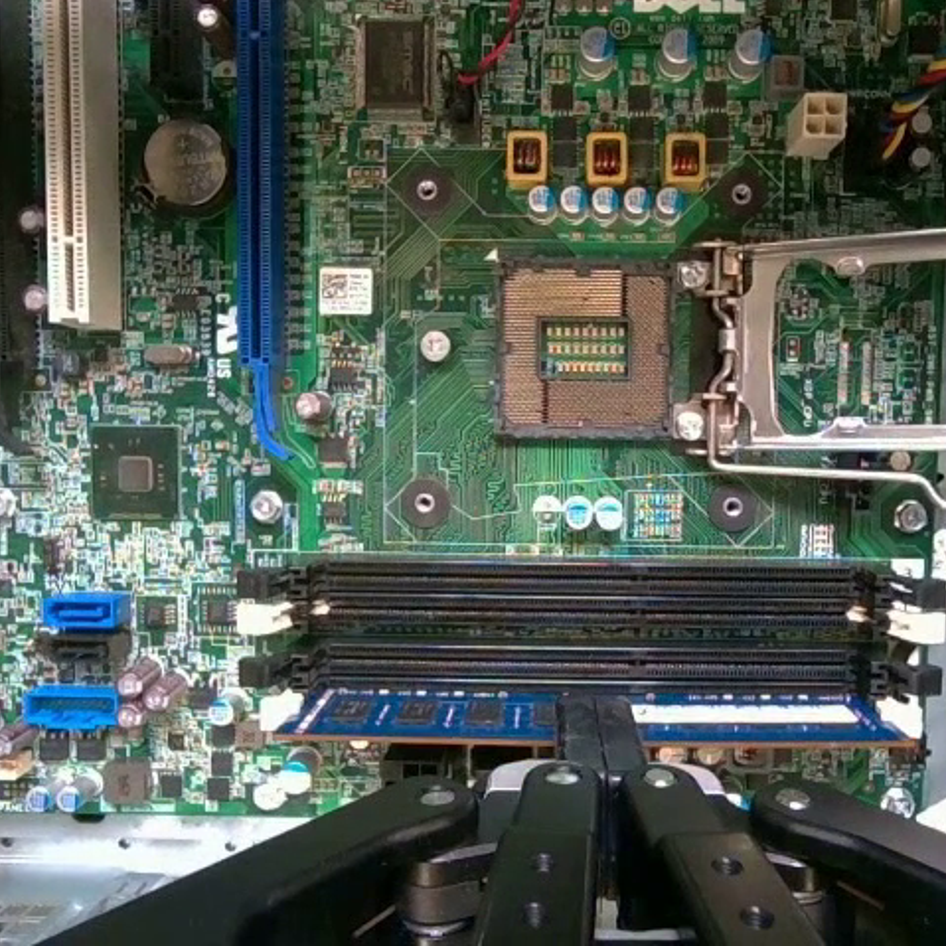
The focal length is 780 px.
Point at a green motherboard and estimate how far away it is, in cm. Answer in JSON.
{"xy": [397, 451], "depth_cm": 19.0}
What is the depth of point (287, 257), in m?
0.188
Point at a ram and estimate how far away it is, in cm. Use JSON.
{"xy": [437, 713], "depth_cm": 17.3}
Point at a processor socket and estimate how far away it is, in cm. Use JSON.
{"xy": [589, 348], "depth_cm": 18.7}
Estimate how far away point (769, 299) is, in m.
0.181
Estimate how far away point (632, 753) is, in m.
0.134
